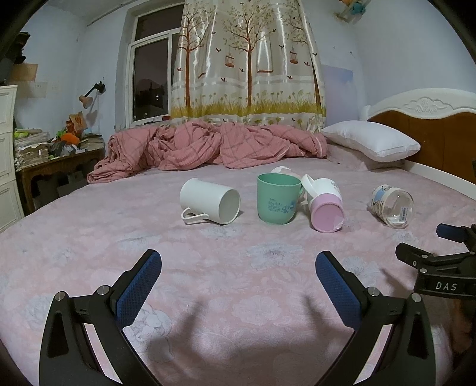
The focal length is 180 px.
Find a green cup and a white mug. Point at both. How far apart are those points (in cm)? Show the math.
Green cup: pixel (280, 191), depth ≈ 32.9 cm
White mug: pixel (212, 201), depth ≈ 33.8 cm
Offset in the image plane ≈ 12.6 cm
Depth offset = 33.8 - 32.9 = 0.9 cm
Total distance = sqrt(offset in the image plane^2 + depth offset^2) = sqrt(12.6^2 + 0.9^2) = 12.6 cm
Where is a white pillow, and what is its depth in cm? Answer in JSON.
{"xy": [380, 142], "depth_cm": 64.5}
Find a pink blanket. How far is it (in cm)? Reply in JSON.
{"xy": [190, 145], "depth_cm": 98.2}
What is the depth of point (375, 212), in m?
0.315
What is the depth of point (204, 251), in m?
0.263
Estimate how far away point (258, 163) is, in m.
0.976
